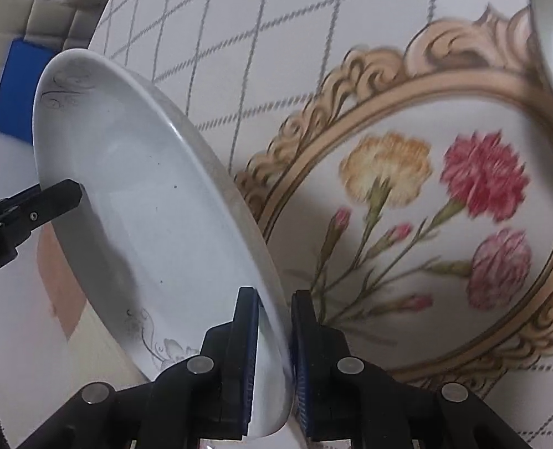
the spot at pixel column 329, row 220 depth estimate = 18 centimeters
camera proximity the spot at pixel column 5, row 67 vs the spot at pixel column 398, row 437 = the spot at pixel column 398, row 437
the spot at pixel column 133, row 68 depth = 26 centimeters
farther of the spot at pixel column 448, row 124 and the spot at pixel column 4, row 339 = the spot at pixel column 4, row 339
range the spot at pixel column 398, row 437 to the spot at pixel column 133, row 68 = 31 centimeters
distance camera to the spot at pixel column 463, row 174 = 14 centimeters
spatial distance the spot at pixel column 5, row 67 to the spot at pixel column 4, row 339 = 69 centimeters
